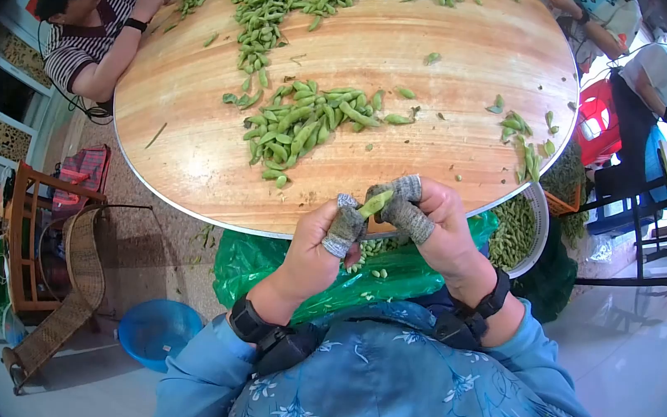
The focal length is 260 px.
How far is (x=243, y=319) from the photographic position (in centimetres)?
22.4

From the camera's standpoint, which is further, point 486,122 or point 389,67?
point 389,67

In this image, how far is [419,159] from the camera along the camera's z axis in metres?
0.295

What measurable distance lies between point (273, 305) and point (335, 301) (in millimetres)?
196

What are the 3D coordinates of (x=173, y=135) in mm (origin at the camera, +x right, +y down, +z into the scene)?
(-261, -120, 347)

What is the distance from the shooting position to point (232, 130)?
1.091 feet

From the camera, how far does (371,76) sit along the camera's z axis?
32.4 centimetres

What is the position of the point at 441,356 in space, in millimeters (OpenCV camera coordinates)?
(93, 126, 178)

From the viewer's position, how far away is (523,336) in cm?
20.3

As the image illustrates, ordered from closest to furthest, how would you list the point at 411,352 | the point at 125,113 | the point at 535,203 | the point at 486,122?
the point at 411,352, the point at 486,122, the point at 125,113, the point at 535,203

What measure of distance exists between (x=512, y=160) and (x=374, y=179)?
0.648 ft

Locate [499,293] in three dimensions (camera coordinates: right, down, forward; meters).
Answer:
(0.169, 0.086, 0.211)

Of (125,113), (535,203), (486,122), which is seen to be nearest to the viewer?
(486,122)

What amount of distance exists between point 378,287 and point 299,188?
0.725 ft

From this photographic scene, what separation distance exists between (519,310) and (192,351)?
0.374 m

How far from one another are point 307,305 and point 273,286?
8.46 inches

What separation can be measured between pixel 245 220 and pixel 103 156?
185.5cm

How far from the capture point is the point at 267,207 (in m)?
0.305

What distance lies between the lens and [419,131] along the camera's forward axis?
0.301 meters

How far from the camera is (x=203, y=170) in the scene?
1.062ft

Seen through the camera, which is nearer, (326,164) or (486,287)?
(486,287)

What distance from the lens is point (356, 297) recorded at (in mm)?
395

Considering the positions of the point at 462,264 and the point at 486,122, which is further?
the point at 486,122
